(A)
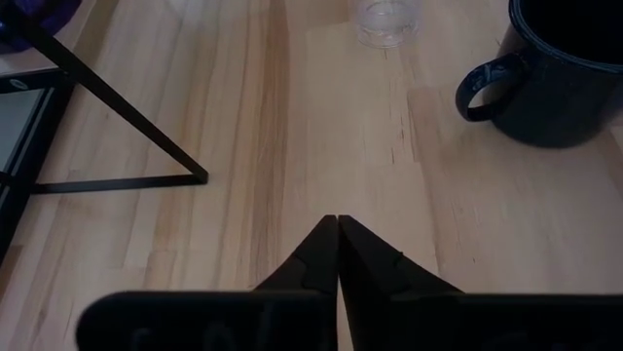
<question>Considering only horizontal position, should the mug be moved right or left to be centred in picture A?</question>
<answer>left</answer>
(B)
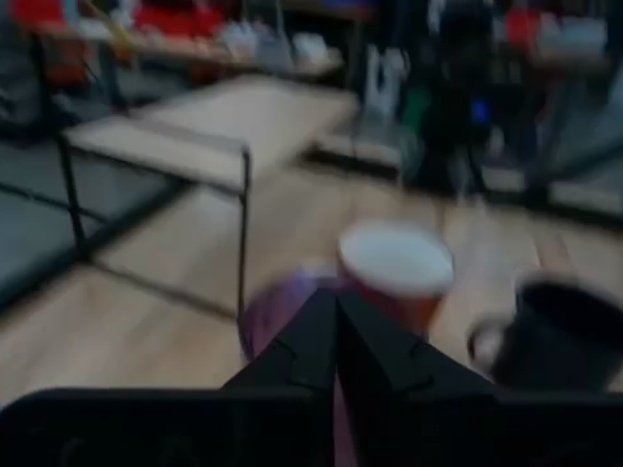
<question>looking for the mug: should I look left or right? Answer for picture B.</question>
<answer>right</answer>
